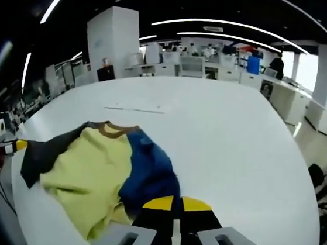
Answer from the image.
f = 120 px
[request] What's the depth to the spot at (130,42)? (Unit: m) Roughly is fine. Digits only.
[reply] 2.7
[request] What's the depth to the table at pixel (232,135)? (Unit: m) Roughly is fine. Digits only.
[reply] 0.3
[request] What's the depth to the spot at (206,101)? (Unit: m) Roughly is fine. Digits only.
[reply] 0.5
[request] What's the depth to the spot at (108,51)? (Unit: m) Roughly is fine. Digits only.
[reply] 2.4
[request] What's the depth to the spot at (139,73)? (Unit: m) Roughly is fine. Digits only.
[reply] 3.2
[request] What's the depth to the spot at (263,53)? (Unit: m) Roughly is fine. Digits only.
[reply] 3.1
[request] The spot at (97,133) is how far from the camera? (Unit: m) Roughly is fine. Digits only.
[reply] 0.3
[request] What depth would a depth sensor at the camera report for the spot at (102,53)? (Unit: m) Roughly is fine. Digits only.
[reply] 2.4
